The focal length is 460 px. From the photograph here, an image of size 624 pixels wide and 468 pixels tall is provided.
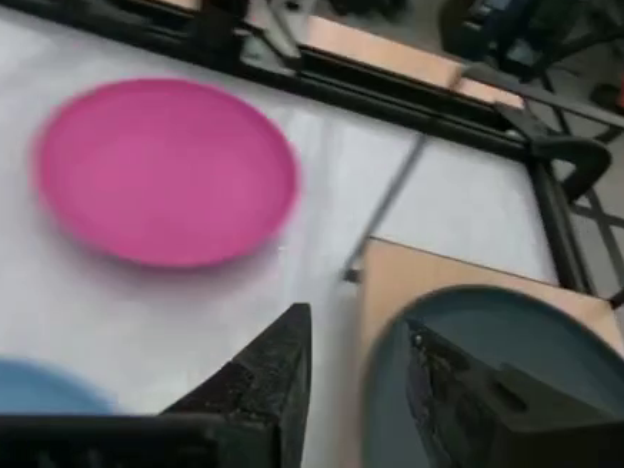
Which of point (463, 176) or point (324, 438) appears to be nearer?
point (324, 438)

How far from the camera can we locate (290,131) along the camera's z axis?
0.417m

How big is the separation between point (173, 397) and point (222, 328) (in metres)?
0.050

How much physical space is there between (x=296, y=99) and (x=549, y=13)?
2.456 m

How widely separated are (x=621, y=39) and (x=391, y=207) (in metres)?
3.003

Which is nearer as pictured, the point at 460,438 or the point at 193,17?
the point at 460,438

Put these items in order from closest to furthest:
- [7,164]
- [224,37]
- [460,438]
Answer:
[460,438]
[7,164]
[224,37]

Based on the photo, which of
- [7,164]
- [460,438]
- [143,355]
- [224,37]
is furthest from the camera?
[224,37]

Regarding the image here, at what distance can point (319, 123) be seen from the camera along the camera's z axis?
17.18 inches

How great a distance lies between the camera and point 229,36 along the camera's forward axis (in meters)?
0.430

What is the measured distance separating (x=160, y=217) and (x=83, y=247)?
0.177 ft

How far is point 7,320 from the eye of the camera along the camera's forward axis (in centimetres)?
25.2

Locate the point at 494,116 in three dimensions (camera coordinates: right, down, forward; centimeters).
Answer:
(19.6, -12.6, 49.9)

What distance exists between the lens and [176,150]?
0.366m

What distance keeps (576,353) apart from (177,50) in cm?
40.8

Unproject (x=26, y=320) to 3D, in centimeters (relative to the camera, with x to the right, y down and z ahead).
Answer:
(-16.1, 4.9, 25.5)

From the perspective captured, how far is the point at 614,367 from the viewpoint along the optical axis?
0.272 metres

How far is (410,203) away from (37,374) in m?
0.302

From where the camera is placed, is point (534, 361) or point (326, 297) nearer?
point (534, 361)

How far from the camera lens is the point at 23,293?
264 mm

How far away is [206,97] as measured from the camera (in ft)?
1.281

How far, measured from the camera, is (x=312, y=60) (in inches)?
18.42

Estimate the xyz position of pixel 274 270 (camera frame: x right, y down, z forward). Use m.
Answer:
(-0.026, 0.026, 0.322)
